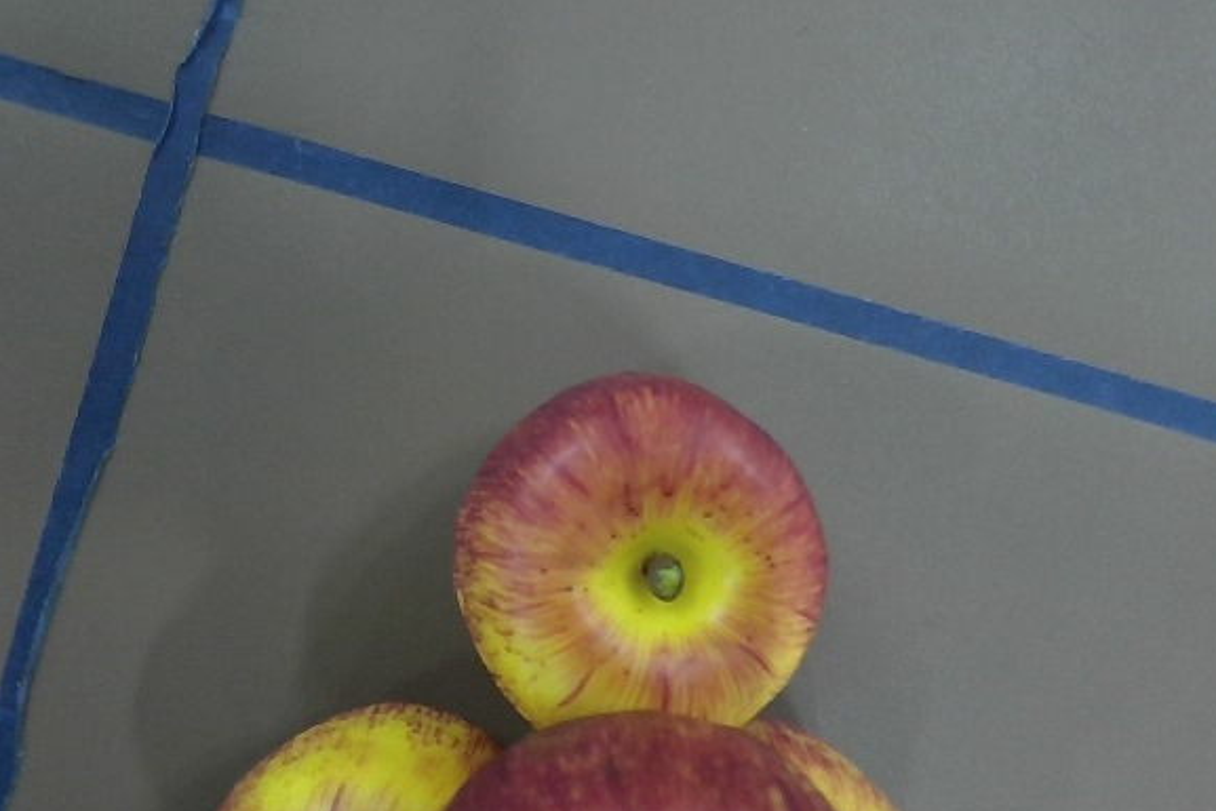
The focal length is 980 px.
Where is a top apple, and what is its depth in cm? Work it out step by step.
Pixel: (643, 567)
Endpoints: (457, 551), (824, 547)
Size in the image = √((824 - 457)² + (551 - 547)²) = 367 px
Actual size ≈ 6.8 cm
Depth = focal length × actual size / size in the image = 980 × 6.8 / 367 = 18.2 cm
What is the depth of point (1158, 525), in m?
0.25
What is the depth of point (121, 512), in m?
0.22
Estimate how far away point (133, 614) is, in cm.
22.0
